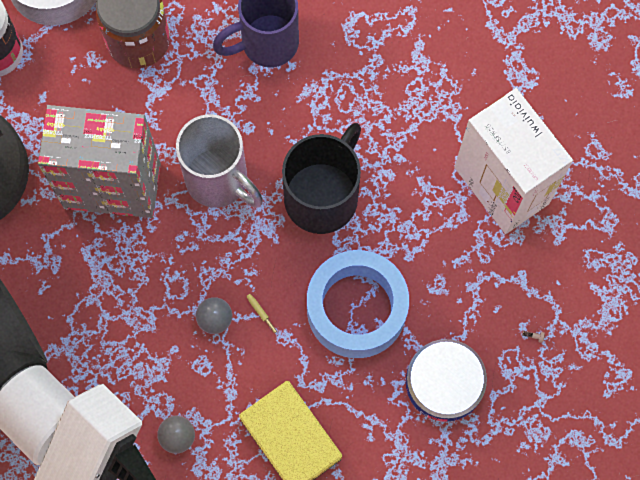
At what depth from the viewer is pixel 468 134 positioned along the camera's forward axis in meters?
1.54

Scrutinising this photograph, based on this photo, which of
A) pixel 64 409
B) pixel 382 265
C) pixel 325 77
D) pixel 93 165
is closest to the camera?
pixel 64 409

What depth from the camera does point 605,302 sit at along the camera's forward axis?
1.63 meters

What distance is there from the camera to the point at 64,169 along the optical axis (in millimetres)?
1503

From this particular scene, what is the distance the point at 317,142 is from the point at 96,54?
0.979 feet

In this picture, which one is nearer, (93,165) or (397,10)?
(93,165)

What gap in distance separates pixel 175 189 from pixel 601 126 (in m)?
0.49

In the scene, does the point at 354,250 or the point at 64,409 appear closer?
the point at 64,409

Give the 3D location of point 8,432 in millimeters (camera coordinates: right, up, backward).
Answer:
(-304, -188, -1443)

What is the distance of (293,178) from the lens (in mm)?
1660

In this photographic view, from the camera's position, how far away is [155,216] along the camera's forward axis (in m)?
1.65

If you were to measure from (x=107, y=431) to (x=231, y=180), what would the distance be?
1.081ft

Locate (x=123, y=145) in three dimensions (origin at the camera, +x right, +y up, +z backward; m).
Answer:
(-0.199, 0.096, -1.499)

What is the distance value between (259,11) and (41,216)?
1.113 feet

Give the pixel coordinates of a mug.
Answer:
(322, 181)

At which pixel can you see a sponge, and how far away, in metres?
(290, 435), 1.564 metres

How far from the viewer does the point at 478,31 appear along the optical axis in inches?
67.36

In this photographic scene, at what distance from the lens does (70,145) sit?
149.9cm

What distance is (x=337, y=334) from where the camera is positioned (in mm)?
1570
